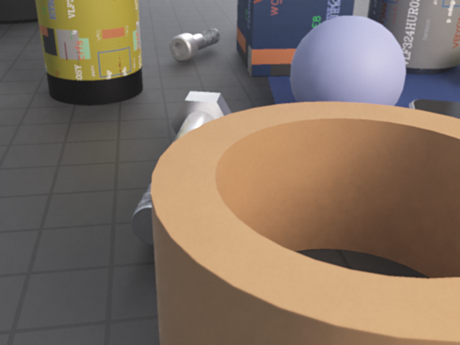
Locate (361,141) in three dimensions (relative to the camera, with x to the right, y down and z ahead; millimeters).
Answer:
(41, -9, 163)

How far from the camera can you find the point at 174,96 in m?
0.32

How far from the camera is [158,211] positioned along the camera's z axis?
0.362 ft

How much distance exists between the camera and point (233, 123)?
15.4 cm

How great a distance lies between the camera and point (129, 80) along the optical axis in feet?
1.01

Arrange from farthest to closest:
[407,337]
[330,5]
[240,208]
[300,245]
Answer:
[330,5], [300,245], [240,208], [407,337]

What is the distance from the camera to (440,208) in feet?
0.52

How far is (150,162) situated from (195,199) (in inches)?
5.00

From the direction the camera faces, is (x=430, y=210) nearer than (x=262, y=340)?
No

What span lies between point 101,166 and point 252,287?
159mm

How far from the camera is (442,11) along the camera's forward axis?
341 mm

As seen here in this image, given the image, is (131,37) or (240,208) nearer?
(240,208)

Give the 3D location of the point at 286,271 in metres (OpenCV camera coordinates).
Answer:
(0.010, 0.017, 0.093)

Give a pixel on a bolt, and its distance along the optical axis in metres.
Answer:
[190,44], 0.378 metres

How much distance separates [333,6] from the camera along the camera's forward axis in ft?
1.11

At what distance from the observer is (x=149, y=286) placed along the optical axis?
0.533 ft

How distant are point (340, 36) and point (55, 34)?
0.15 m

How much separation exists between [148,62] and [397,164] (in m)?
0.26
